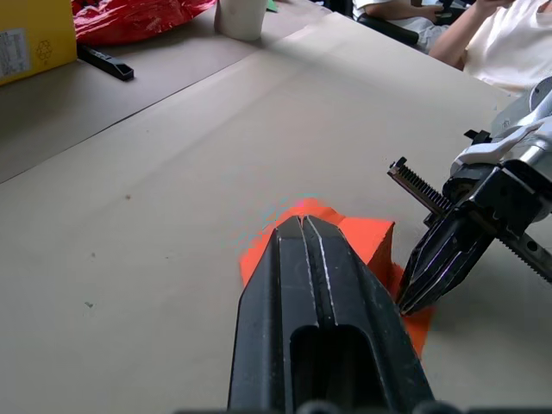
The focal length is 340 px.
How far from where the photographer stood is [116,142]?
0.254 metres

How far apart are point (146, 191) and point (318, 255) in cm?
18.6

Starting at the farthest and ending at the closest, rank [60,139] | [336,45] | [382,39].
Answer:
[382,39]
[336,45]
[60,139]

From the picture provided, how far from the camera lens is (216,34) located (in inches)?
17.19

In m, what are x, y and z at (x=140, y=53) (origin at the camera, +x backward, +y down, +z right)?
(-0.351, -0.158, -0.141)

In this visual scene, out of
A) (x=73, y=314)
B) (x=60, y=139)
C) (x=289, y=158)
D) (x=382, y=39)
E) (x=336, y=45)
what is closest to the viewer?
(x=73, y=314)

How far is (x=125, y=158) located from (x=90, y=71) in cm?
12.4

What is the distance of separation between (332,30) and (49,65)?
44.1cm

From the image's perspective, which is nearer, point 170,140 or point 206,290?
point 206,290

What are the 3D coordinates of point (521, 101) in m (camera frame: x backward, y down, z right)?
(-0.244, -0.076, 0.179)

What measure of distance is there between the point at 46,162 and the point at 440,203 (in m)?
0.267

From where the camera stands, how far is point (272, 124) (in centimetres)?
32.4

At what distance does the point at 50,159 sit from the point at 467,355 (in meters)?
0.296

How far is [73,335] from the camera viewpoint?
15.8 centimetres

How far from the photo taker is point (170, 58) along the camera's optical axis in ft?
1.183

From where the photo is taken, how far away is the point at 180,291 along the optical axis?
0.188 m

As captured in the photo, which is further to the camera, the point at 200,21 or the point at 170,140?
the point at 200,21

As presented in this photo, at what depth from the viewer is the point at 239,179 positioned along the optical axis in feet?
0.857

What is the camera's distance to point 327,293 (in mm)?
64

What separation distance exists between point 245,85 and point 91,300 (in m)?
0.266

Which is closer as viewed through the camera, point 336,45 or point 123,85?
point 123,85

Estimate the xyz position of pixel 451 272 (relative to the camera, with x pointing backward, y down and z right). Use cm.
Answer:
(-20.7, 4.1, 10.8)

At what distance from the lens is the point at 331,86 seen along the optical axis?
414 mm
